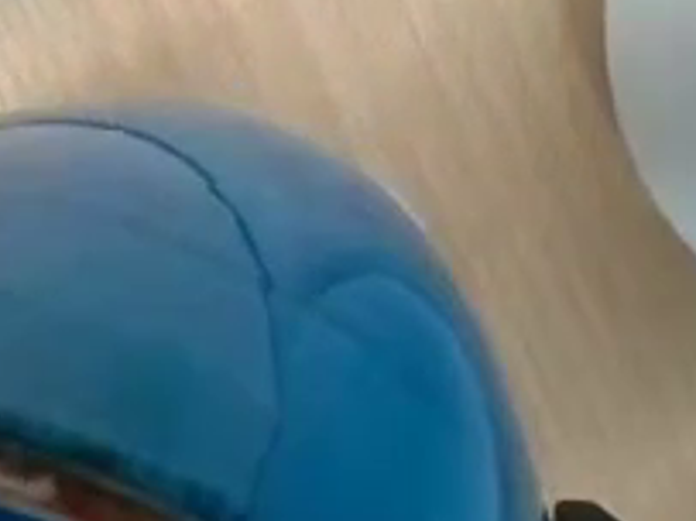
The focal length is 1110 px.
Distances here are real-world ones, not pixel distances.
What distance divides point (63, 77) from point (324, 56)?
37 mm

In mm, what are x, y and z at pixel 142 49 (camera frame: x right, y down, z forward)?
(-29, -29, 164)

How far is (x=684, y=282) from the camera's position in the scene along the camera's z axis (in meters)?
0.187

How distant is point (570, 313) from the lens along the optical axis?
183 mm

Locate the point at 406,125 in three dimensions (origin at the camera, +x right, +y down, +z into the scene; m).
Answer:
(0.009, -0.020, 0.173)

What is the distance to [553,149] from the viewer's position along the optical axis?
0.178m

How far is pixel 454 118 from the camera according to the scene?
0.572 ft

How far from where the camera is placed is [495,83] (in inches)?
6.88

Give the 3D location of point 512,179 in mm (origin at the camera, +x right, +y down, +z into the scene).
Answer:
(26, -12, 178)

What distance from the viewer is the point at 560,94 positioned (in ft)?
0.582

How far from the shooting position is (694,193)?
15.5 centimetres

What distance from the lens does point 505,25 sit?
174 mm

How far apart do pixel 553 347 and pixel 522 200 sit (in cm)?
2.5

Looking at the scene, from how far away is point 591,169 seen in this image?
180 mm

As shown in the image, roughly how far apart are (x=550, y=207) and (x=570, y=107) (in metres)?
0.016
